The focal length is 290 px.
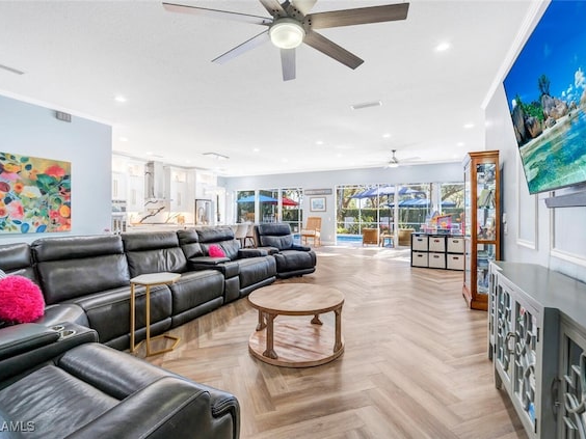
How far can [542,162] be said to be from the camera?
6.21 ft

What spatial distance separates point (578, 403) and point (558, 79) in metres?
1.60

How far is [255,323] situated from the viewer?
3199mm

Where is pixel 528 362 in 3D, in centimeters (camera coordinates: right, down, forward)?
(117, 71, 141)

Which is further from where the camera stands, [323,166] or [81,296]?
[323,166]

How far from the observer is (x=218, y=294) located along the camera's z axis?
3.64 metres

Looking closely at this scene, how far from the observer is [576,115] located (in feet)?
4.67

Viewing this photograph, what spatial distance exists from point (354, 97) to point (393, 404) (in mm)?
3653

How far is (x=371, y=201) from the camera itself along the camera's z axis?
1004 centimetres

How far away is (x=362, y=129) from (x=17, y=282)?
5.30 metres

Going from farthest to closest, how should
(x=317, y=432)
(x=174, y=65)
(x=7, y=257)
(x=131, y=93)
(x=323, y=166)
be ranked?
1. (x=323, y=166)
2. (x=131, y=93)
3. (x=174, y=65)
4. (x=7, y=257)
5. (x=317, y=432)

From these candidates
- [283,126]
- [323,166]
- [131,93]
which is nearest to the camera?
[131,93]

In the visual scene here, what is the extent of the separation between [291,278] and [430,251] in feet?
10.6

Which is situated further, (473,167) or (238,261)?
(238,261)

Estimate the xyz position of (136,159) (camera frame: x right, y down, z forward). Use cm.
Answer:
(-457, -176, 843)

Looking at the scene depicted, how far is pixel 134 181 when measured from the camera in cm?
814

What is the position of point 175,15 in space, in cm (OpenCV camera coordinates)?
(-97, -169, 238)

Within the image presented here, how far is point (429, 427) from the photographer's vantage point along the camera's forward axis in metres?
1.61

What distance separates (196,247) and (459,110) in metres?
4.58

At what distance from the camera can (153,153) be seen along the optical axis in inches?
308

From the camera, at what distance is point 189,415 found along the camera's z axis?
80cm

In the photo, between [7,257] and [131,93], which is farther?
[131,93]

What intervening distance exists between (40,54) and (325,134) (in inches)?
176
